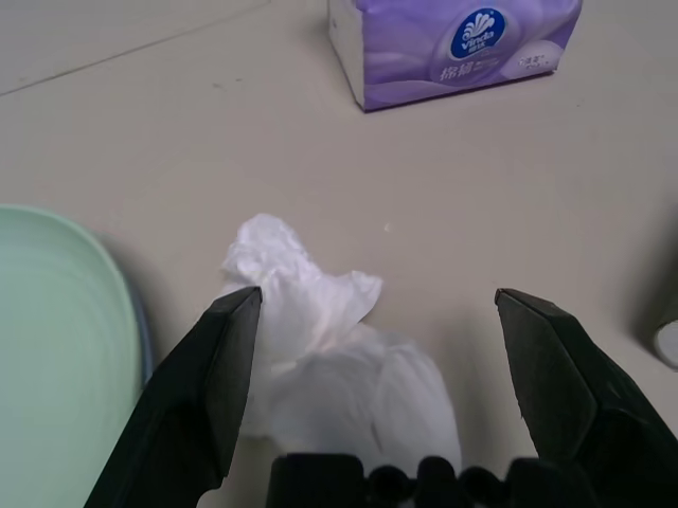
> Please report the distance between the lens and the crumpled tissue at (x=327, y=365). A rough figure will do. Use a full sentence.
From the viewpoint of this photo, the crumpled tissue at (x=327, y=365) is 5 in away.
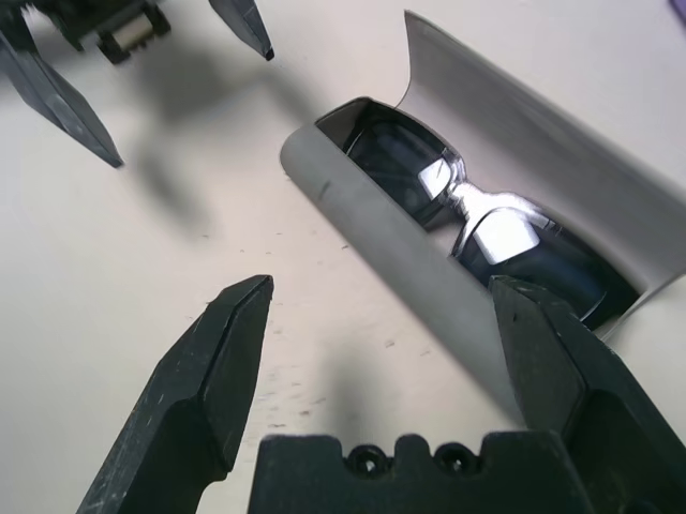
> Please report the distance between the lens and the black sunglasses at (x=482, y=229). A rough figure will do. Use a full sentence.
From the viewpoint of this photo, the black sunglasses at (x=482, y=229) is 7 in away.
